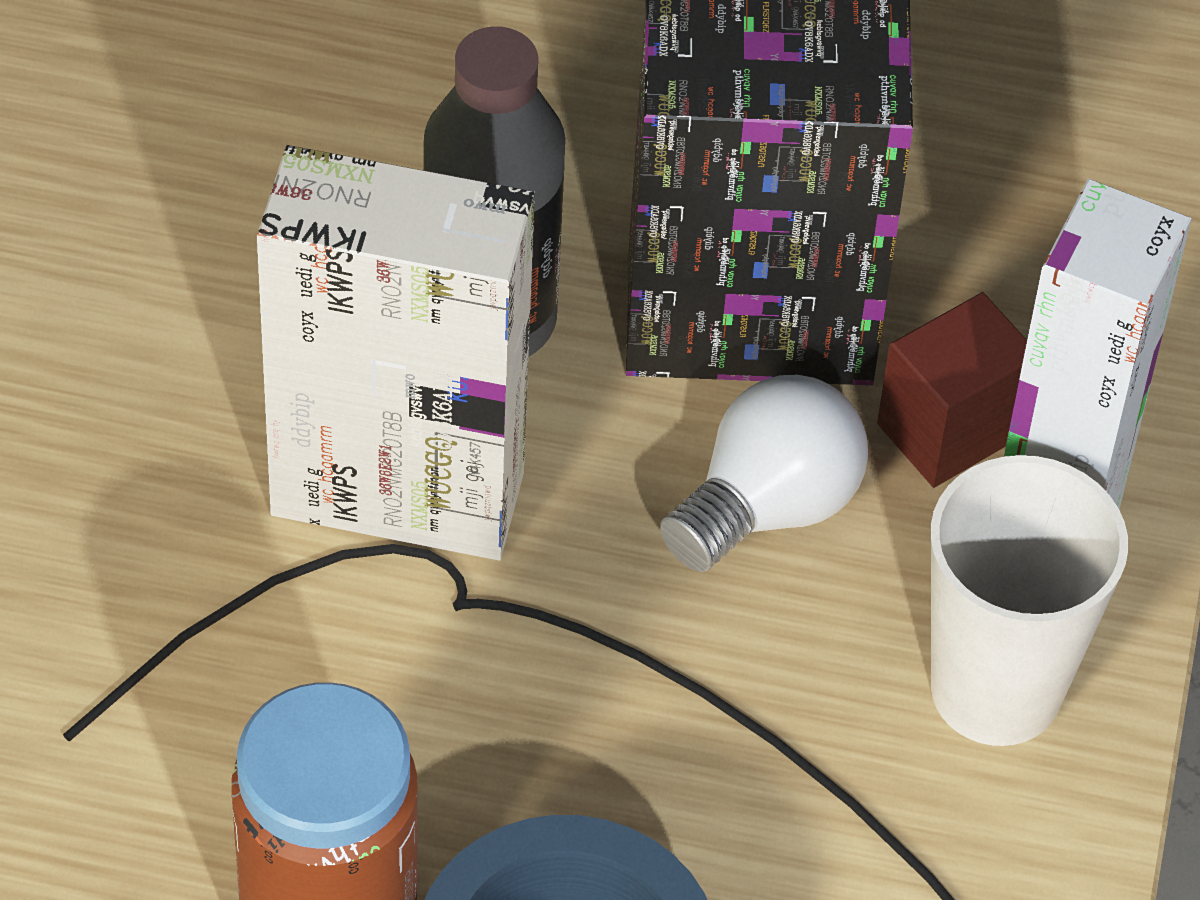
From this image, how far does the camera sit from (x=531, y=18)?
1.745m

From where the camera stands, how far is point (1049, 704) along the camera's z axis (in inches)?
60.55

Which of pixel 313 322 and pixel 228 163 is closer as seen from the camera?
pixel 313 322

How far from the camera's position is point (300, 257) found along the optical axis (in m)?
1.464

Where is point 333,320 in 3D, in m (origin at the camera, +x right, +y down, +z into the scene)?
(-0.093, -0.045, 1.491)

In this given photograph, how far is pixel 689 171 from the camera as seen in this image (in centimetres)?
153.9

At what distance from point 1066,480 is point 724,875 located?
18.6 centimetres

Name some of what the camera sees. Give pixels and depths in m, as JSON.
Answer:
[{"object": "block", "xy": [952, 389], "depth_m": 1.581}, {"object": "bulb", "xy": [771, 468], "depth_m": 1.567}]

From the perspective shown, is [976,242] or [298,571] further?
[976,242]

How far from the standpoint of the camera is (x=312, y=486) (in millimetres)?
1580

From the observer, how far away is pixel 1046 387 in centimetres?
149.4

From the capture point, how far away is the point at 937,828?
5.046 ft

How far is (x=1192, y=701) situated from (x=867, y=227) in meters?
1.006

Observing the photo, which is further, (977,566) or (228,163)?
(228,163)

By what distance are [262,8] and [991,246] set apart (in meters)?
0.314

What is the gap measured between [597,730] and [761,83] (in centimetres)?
24.2

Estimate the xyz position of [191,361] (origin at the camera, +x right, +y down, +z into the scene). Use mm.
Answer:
(-157, -34, 1642)

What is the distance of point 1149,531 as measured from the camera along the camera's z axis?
161.4 cm
